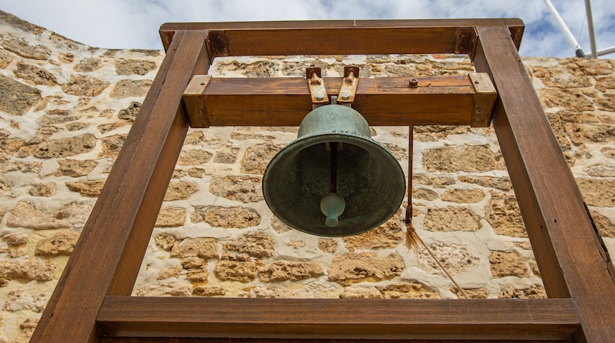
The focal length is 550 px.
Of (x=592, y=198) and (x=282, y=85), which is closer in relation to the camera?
(x=282, y=85)

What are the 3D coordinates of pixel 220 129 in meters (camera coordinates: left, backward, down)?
(0.59, -3.80, -0.28)

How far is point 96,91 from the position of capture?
4.11m

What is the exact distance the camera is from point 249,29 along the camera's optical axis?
2198 mm

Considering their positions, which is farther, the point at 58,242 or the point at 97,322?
the point at 58,242

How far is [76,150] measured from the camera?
11.9ft

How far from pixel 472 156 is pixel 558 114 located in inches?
33.0

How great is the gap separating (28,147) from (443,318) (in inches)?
125

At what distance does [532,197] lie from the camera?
151 cm

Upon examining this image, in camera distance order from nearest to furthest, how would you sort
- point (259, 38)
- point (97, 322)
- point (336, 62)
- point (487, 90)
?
point (97, 322), point (487, 90), point (259, 38), point (336, 62)

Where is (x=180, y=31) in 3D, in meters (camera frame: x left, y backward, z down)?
(0.50, -2.20, -0.55)

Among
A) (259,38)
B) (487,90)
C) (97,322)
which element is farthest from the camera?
(259,38)

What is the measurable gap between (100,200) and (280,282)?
1474 mm

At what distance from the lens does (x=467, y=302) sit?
4.19 feet

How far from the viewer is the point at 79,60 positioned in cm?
439

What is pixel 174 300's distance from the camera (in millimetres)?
1337

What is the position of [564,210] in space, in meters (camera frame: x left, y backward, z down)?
(-0.69, -1.44, 0.10)

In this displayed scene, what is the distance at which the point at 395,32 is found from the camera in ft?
7.22

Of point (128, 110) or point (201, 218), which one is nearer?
point (201, 218)

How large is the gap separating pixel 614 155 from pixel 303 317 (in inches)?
117

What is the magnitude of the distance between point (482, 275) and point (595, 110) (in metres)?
1.78

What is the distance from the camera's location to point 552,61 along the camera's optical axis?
13.9 feet

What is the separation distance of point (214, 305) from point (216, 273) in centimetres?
162
